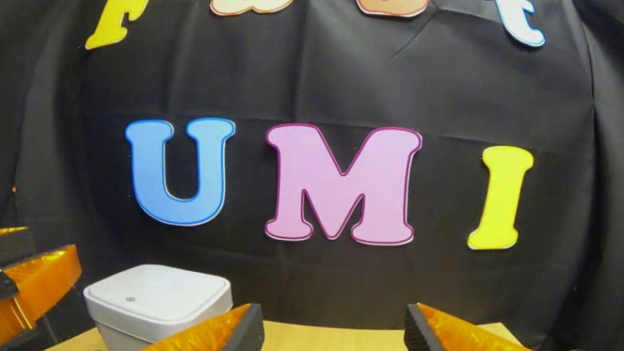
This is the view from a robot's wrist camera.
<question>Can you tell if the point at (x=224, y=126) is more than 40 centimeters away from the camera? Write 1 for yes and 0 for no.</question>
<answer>1</answer>
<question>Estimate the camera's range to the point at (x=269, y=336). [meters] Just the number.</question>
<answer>0.682</answer>
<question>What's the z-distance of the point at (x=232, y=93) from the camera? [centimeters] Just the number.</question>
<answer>67.7</answer>
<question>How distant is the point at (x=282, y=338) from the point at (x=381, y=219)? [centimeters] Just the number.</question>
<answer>44.3</answer>
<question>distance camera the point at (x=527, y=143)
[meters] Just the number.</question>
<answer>0.615</answer>
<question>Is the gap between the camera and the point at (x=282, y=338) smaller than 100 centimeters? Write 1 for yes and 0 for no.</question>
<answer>1</answer>
